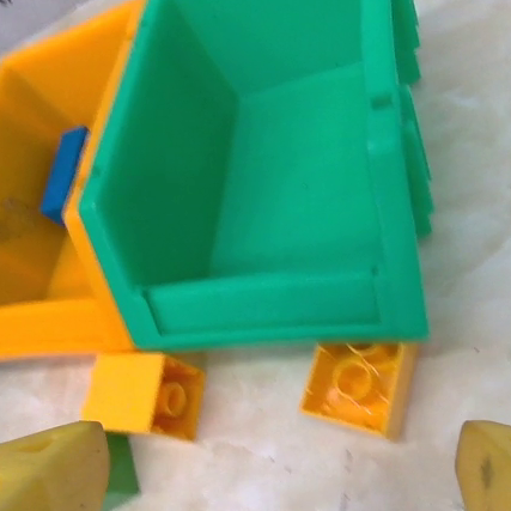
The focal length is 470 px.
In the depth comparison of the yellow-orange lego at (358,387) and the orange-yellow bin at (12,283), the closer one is the yellow-orange lego.
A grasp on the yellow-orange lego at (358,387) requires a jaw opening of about 3.5 cm.
